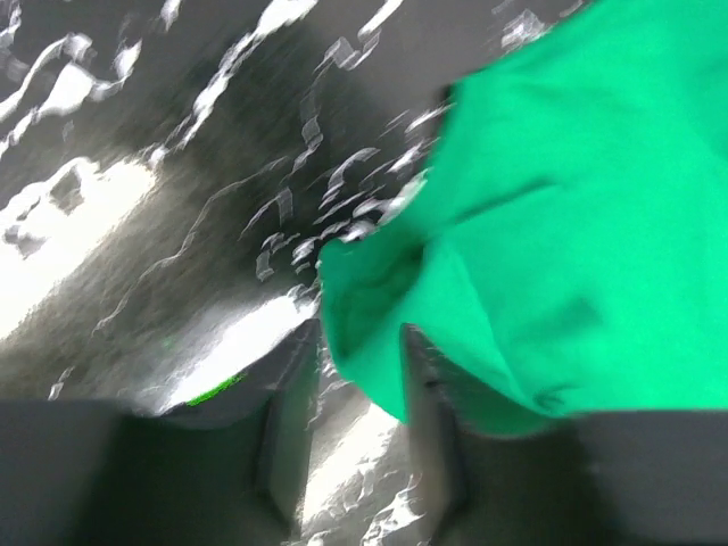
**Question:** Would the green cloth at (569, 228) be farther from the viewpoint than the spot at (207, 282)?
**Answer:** Yep.

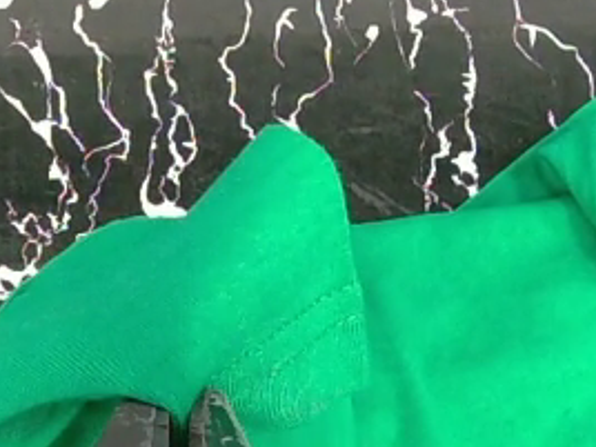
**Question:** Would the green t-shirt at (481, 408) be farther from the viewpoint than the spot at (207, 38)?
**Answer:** Nope.

